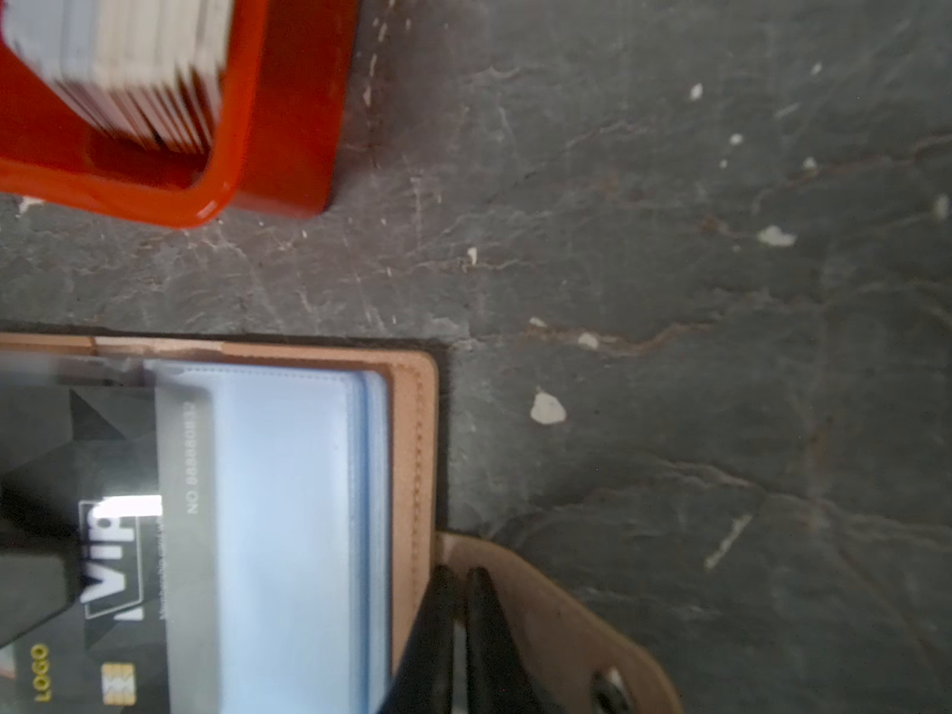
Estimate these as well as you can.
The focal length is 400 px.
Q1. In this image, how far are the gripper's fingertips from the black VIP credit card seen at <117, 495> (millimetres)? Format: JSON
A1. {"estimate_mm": 90}

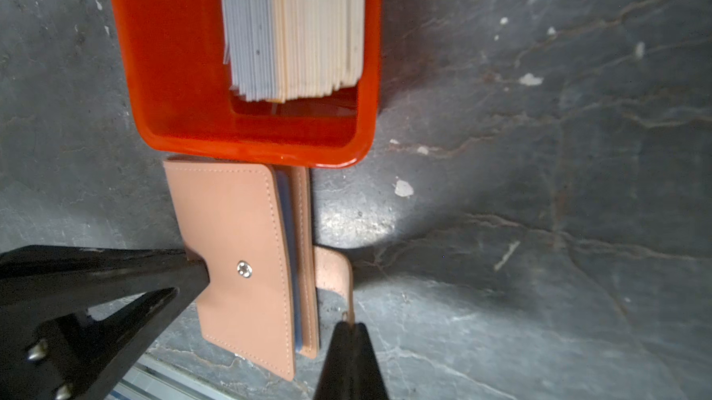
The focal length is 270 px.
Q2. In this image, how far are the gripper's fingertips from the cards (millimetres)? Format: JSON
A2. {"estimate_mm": 94}

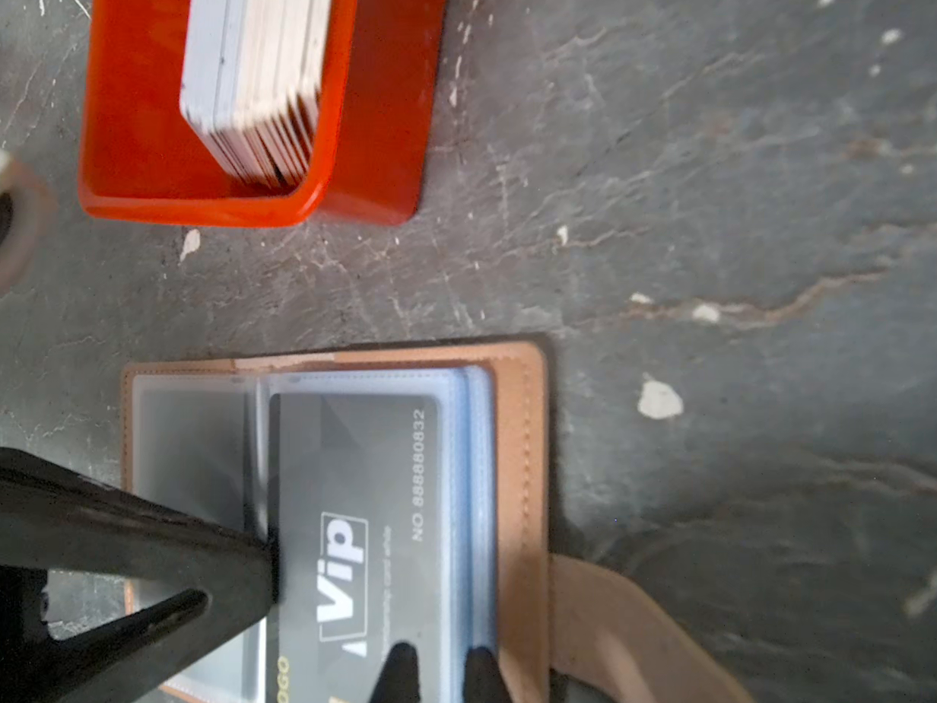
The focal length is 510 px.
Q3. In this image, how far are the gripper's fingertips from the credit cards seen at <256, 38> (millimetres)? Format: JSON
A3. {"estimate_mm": 116}

